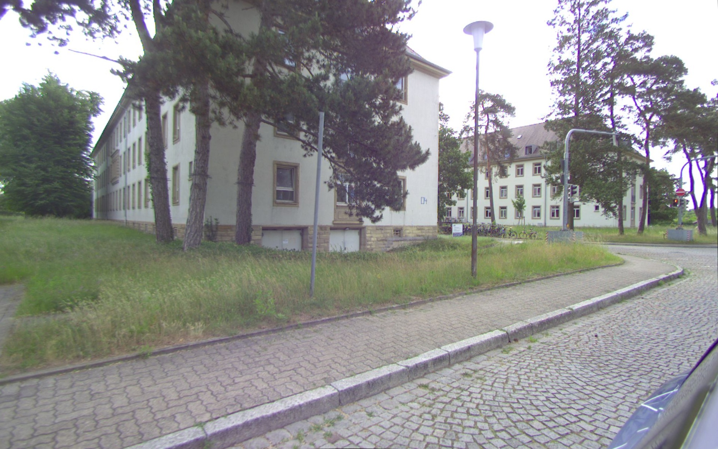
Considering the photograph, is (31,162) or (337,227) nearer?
(337,227)

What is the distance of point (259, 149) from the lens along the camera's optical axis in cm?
1856

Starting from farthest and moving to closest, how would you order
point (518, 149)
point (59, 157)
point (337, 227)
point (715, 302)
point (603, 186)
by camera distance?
point (518, 149)
point (59, 157)
point (603, 186)
point (337, 227)
point (715, 302)

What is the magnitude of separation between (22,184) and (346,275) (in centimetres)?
4832

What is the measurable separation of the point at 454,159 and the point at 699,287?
3137cm

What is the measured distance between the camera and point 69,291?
16.6 feet

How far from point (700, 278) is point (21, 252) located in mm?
19486

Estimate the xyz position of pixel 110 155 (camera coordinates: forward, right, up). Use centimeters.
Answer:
(4420, -2902, 745)

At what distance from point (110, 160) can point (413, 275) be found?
48418 mm

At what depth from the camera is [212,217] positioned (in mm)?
17173

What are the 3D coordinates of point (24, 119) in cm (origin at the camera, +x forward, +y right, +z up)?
(3730, -3314, 973)

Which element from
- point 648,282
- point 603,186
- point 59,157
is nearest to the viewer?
point 648,282

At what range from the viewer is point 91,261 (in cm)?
882

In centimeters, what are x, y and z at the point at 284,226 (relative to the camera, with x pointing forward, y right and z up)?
(1969, -372, -33)

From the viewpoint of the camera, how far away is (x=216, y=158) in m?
17.2

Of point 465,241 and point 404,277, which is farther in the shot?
point 465,241

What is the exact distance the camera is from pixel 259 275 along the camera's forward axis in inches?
227

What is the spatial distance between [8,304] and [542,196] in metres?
66.0

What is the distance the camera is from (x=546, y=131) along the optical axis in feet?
215

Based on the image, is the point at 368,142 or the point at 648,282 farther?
the point at 368,142

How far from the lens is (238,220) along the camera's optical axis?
14.2m

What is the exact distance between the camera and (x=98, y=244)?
13.7m

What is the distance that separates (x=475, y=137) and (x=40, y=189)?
44844 millimetres
